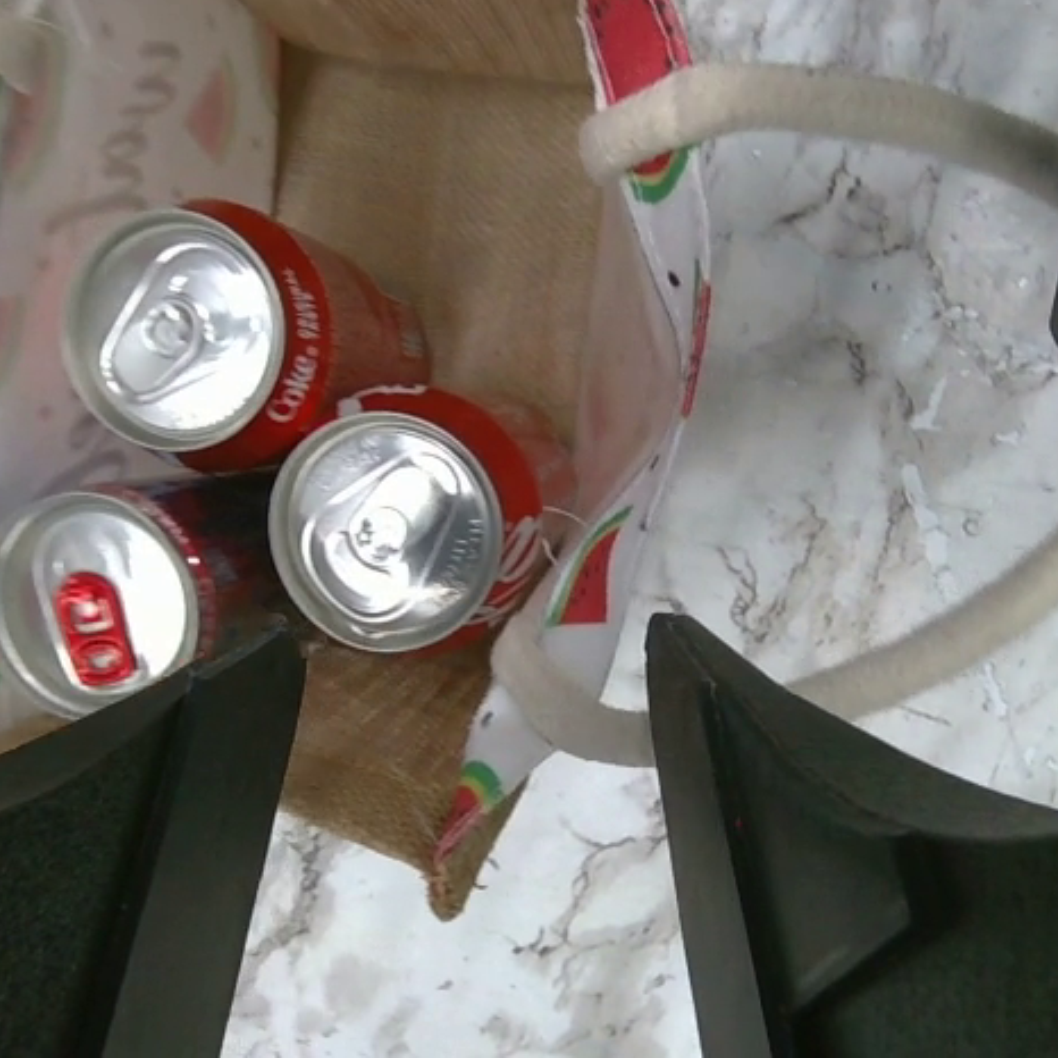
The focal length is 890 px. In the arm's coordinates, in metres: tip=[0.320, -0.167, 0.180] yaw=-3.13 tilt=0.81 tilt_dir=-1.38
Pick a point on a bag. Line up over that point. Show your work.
Bag: at (432, 91)
Going straight down, the gripper lands at: (524, 586)
Error right in the picture ~ -0.045 m
Error up in the picture ~ 0.150 m
Picture right, in the arm's axes = (cos(yaw), sin(yaw)) = (cos(-3.13), sin(-3.13)) = (-1.000, -0.012)
Picture up, in the arm's axes = (-sin(yaw), cos(yaw)) = (0.012, -1.000)
Move = error right * picture right + error up * picture up = -0.045 * (-1.000, -0.012) + 0.150 * (0.012, -1.000) = (0.047, -0.149) m
Target = tip + move = (0.320, -0.167) + (0.047, -0.149) = (0.367, -0.316) m
Distance to move = sqrt(0.047**2 + (-0.149)**2) = 0.156 m
Lined up before the move (within 0.02 m)? 0.156 >= 0.02, so no
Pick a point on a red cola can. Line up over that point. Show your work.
Red cola can: at (221, 330)
Going straight down, the gripper lands at: (524, 586)
Error right in the picture ~ -0.066 m
Error up in the picture ~ 0.059 m
Picture right, in the arm's axes = (cos(yaw), sin(yaw)) = (cos(-3.13), sin(-3.13)) = (-1.000, -0.012)
Picture up, in the arm's axes = (-sin(yaw), cos(yaw)) = (0.012, -1.000)
Move = error right * picture right + error up * picture up = -0.066 * (-1.000, -0.012) + 0.059 * (0.012, -1.000) = (0.067, -0.058) m
Target = tip + move = (0.320, -0.167) + (0.067, -0.058) = (0.387, -0.225) m
Distance to move = sqrt(0.067**2 + (-0.058)**2) = 0.089 m
Lined up before the move (within 0.02 m)? 0.089 >= 0.02, so no
